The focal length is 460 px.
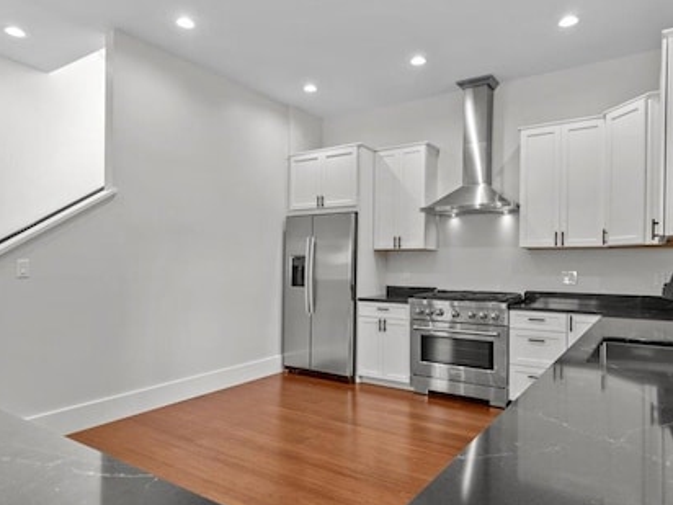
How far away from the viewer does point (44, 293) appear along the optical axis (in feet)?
10.6

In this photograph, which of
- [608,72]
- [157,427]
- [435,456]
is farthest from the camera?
[608,72]

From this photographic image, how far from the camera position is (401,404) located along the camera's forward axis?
3900mm

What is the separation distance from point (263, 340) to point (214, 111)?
2.28m

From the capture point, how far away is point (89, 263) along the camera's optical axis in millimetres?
3446

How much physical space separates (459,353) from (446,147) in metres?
2.15

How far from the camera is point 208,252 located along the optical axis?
4.27 metres

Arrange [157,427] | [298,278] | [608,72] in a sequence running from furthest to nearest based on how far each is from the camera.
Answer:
[298,278] → [608,72] → [157,427]

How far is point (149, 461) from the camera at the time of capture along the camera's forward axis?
2765 millimetres

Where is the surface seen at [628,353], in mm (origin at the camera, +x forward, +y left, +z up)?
(1735, -1122, -391)

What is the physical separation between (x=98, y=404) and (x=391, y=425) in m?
2.17

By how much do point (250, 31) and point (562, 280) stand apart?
11.0 feet

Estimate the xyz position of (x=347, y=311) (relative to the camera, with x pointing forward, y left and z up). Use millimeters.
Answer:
(4618, -114, -596)

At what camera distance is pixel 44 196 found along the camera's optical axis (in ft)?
14.0

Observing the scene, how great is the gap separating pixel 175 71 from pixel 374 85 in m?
1.86

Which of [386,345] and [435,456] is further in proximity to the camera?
[386,345]

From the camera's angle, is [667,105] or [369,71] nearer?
[667,105]

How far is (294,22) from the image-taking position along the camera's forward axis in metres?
3.46

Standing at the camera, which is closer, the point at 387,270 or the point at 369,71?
the point at 369,71

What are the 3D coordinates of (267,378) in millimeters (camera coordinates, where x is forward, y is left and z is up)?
(4695, 700, -1289)

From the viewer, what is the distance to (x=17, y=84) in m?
4.09

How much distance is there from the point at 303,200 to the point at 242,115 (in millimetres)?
1050

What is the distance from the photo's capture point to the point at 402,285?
507 centimetres
